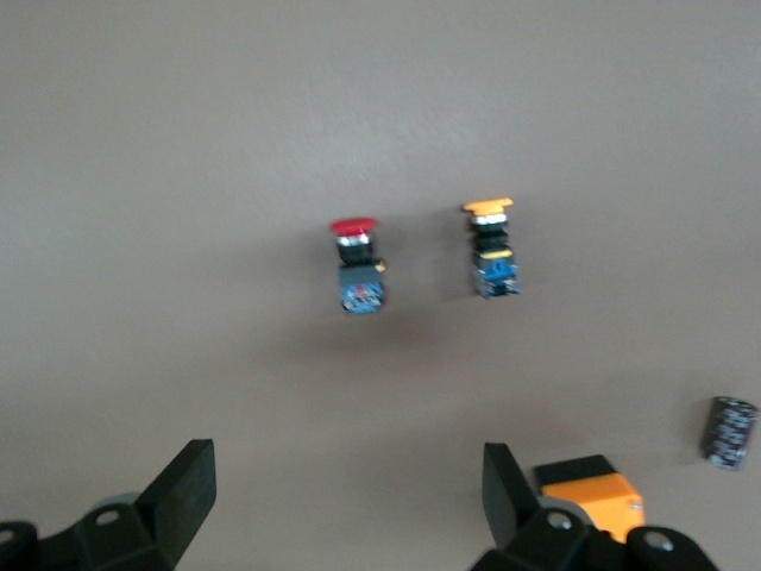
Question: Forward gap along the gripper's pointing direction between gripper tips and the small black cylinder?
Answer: 9.6 inches.

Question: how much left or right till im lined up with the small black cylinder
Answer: Should be 13.0 inches right.

